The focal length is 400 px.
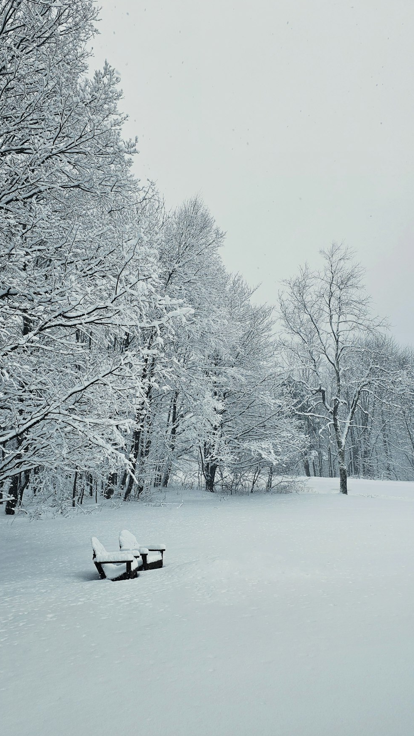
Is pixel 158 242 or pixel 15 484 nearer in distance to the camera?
pixel 158 242

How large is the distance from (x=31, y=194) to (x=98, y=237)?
3.85 ft

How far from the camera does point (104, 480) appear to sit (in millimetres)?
13297

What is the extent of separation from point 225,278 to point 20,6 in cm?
1336

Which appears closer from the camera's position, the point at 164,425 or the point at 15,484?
the point at 15,484

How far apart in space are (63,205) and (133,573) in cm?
650

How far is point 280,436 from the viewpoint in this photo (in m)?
17.6

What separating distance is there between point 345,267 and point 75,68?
14272 mm

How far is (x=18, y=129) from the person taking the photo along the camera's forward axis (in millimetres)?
6210

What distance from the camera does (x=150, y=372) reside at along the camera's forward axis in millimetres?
12741

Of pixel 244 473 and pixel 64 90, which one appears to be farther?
pixel 244 473

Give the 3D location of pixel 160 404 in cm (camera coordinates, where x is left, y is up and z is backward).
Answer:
(193, -152, -1673)

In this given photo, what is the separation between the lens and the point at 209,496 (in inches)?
670

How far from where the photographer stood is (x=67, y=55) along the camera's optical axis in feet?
22.5

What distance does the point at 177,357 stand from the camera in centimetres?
1568

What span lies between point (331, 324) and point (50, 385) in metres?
15.2

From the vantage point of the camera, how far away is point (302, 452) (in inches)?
765

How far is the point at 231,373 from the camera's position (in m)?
16.3

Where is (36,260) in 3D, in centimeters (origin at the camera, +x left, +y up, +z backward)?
(476, 299, -1121)

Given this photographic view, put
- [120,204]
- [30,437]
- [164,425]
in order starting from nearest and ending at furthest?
1. [30,437]
2. [120,204]
3. [164,425]

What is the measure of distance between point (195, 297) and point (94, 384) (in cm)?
981

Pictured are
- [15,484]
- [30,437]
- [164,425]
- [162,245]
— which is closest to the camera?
[30,437]

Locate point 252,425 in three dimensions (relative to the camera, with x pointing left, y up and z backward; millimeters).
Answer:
(-2044, -2553, -17907)
